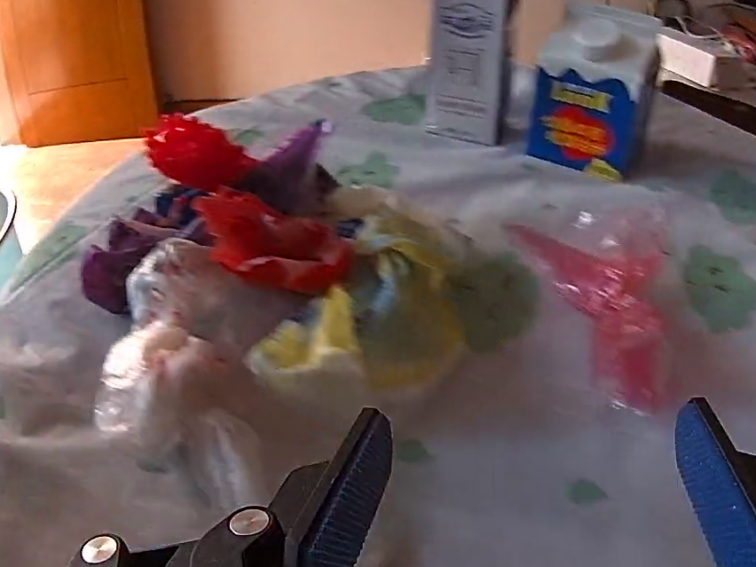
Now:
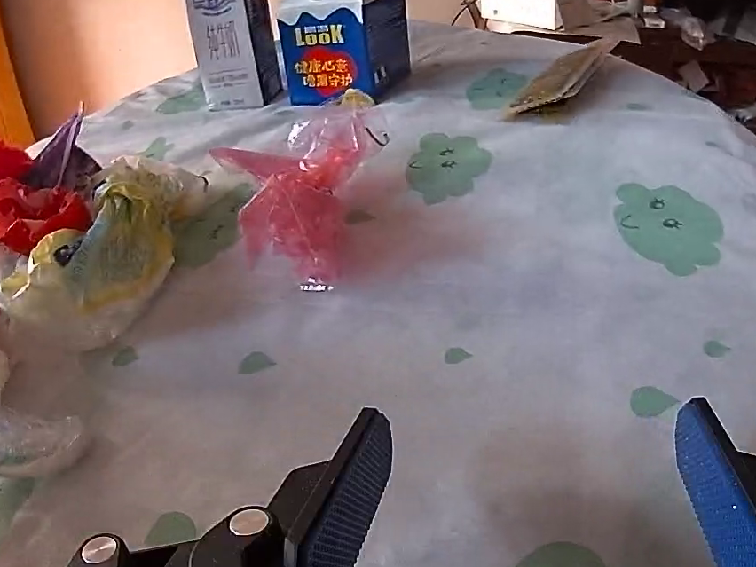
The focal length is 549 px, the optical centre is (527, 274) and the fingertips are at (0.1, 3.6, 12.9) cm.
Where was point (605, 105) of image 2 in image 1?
out of view
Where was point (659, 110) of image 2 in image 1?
out of view
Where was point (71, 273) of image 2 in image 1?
[362, 351]
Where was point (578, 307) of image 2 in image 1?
out of view
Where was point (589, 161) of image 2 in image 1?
out of view
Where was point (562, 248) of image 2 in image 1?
out of view
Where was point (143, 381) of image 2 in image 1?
[452, 492]
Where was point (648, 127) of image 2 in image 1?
out of view
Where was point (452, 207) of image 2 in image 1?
[735, 341]
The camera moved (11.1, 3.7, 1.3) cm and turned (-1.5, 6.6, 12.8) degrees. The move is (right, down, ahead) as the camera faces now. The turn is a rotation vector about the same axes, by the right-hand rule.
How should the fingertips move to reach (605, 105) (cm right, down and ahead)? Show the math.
Same point in image 1: out of view, so can't triangulate
Depth: about 32.0 cm
Right of the camera: about 4.7 cm
Down from the camera: about -10.3 cm
From the fingertips = (right, down, depth) - fingertips = (4.7, -10.3, 32.0) - (0.1, 3.6, 12.9) = (4.6, -13.9, 19.1) cm
Between the fingers? no
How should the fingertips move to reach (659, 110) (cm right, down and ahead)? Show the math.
Same point in image 1: out of view, so can't triangulate
Depth: about 31.5 cm
Right of the camera: about 8.0 cm
Down from the camera: about -9.9 cm
From the fingertips = (right, down, depth) - fingertips = (8.0, -9.9, 31.5) - (0.1, 3.6, 12.9) = (7.9, -13.5, 18.6) cm
Between the fingers? no
